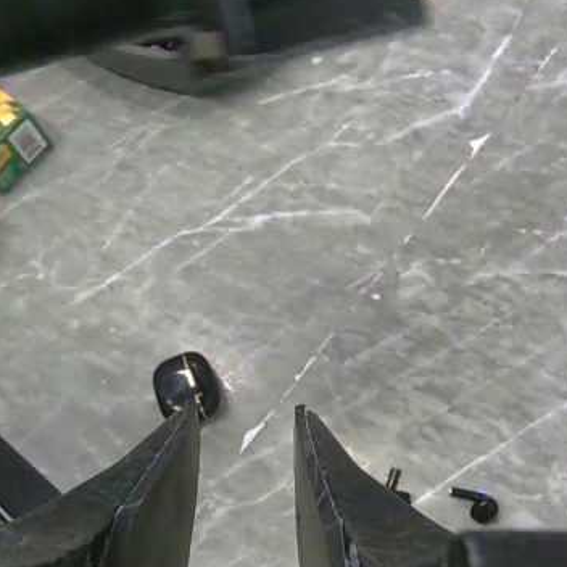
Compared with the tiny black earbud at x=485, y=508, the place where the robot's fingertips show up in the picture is higher.
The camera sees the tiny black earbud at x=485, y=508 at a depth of 0.392 metres.
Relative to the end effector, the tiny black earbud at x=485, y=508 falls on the right.
